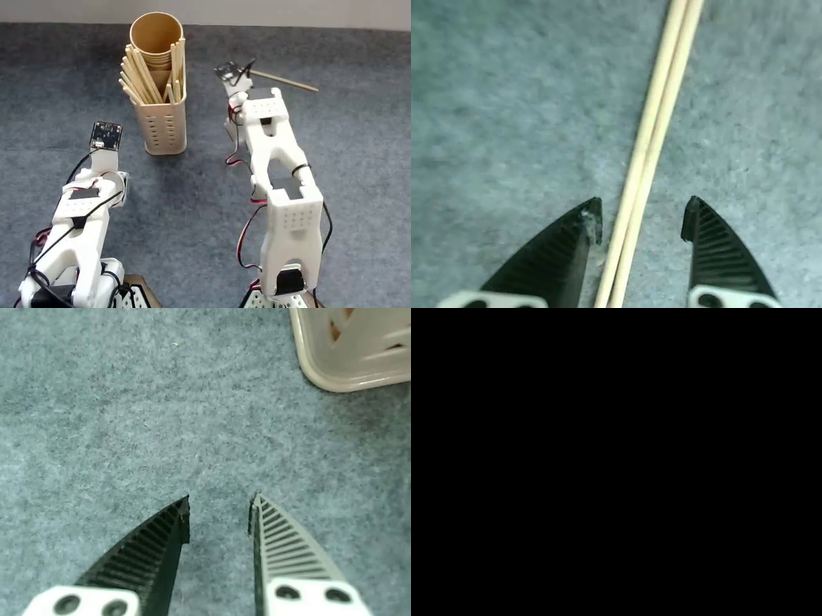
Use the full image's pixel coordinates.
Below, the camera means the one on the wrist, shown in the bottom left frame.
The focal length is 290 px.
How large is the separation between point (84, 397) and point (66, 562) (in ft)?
0.257

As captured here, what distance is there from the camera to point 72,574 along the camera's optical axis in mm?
134

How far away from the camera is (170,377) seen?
135 mm

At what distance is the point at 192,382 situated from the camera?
0.133m

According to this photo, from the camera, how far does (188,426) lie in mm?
132

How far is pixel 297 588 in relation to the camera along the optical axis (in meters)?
0.072

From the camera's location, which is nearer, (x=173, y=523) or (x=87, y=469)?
(x=173, y=523)

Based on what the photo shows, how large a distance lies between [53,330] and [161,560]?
12.7 cm

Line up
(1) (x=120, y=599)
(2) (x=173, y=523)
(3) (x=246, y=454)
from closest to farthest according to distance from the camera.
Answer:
(1) (x=120, y=599) → (2) (x=173, y=523) → (3) (x=246, y=454)

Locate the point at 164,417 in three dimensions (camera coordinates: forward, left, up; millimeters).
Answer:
(134, 19, 21)

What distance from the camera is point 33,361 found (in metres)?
0.144

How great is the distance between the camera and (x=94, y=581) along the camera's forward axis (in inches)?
3.02

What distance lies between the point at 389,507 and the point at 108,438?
0.409 ft

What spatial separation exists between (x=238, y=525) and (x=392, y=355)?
0.085 m

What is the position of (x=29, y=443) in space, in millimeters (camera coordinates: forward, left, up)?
(143, 86, 9)

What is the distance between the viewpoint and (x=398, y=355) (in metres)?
0.100

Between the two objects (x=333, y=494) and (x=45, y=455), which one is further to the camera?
(x=45, y=455)
